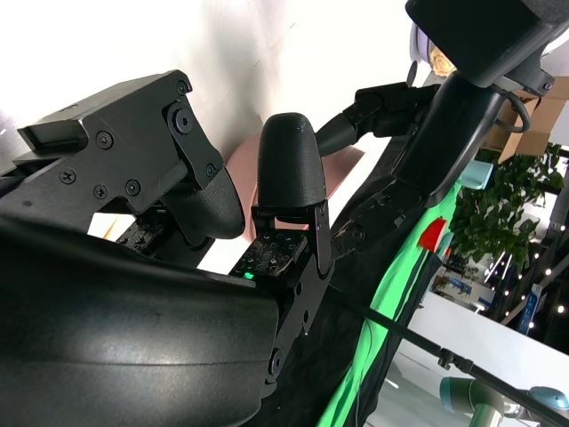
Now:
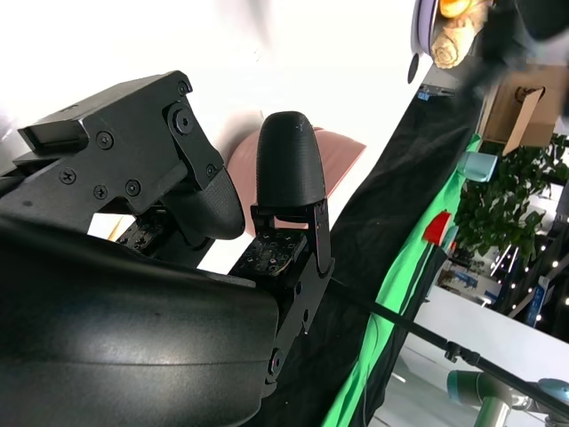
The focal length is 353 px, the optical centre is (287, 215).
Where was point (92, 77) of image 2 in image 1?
[91, 78]
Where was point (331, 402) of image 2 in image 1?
[323, 407]
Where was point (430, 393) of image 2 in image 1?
[423, 400]
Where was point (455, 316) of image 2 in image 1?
[449, 322]
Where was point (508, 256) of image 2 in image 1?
[501, 263]
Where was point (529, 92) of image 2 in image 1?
[525, 101]
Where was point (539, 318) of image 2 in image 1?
[531, 325]
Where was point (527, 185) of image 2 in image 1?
[522, 193]
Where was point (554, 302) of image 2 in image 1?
[546, 309]
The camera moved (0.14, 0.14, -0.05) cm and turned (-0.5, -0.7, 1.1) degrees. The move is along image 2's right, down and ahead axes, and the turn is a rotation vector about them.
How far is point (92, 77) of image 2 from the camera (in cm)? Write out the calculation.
Same point in image 1: (91, 78)
Lens distortion: small
Corrected for the turn = (91, 78) rotated by (0.5, 0.7, -1.1) degrees = (93, 79)
Shift in y = 79 - 77 = 2 px, too small to triangulate
Depth: about 19.9 cm
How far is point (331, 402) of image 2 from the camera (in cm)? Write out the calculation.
Same point in image 1: (323, 407)
Lens distortion: small
Corrected for the turn = (323, 407) rotated by (0.5, 0.7, -1.1) degrees = (331, 403)
Shift in y = 403 - 402 = 1 px, too small to triangulate
Depth: about 76.0 cm
